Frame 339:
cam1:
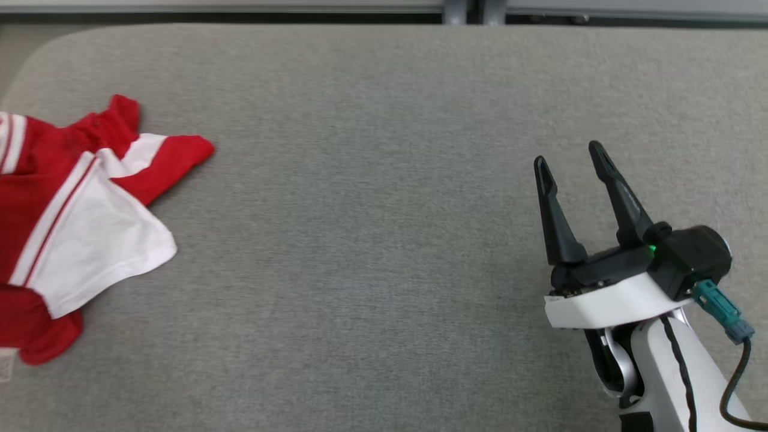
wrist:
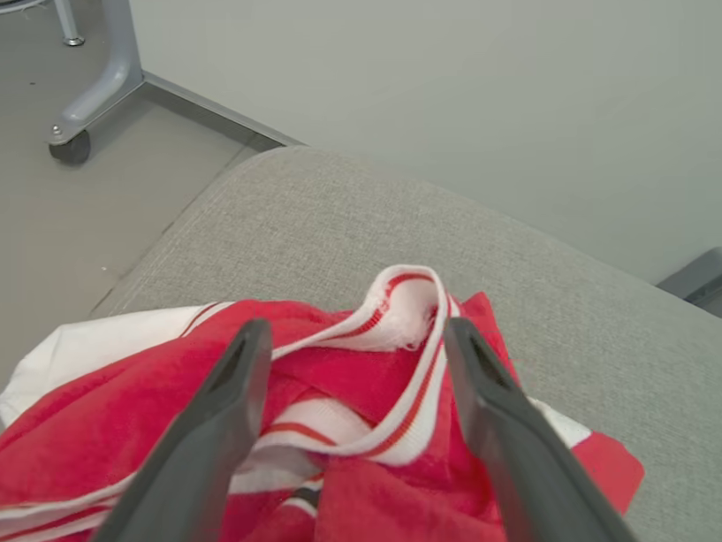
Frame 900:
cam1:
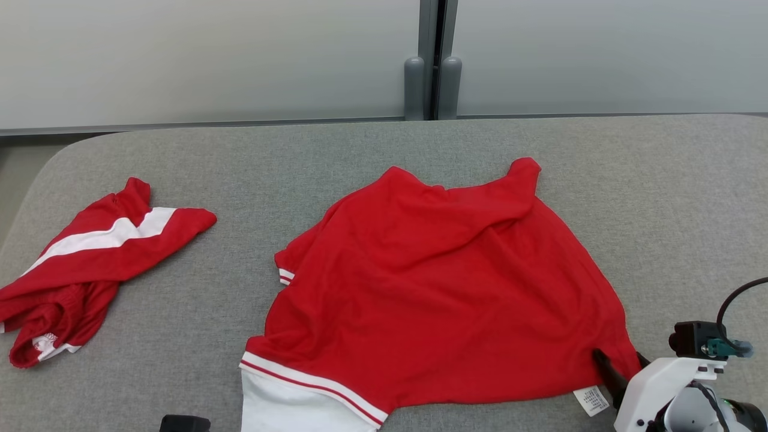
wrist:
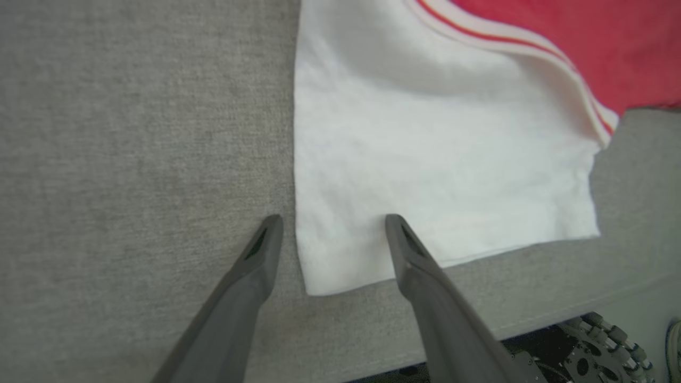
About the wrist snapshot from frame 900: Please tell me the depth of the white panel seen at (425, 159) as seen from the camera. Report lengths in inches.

4.3 in.

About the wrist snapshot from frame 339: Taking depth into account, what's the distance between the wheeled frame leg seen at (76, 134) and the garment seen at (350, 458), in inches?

29.9 in

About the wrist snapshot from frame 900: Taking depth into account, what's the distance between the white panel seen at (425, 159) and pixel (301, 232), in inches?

Roughly 2.3 in in a straight line.

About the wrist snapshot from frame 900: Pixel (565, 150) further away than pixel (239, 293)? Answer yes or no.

yes

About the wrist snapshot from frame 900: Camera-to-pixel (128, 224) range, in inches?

Maybe 3.3 in.

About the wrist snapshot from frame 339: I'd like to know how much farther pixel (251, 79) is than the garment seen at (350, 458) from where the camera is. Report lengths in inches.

Pixel (251, 79) sits 22.3 in further back.

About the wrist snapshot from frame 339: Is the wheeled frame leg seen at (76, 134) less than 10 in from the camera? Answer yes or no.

no

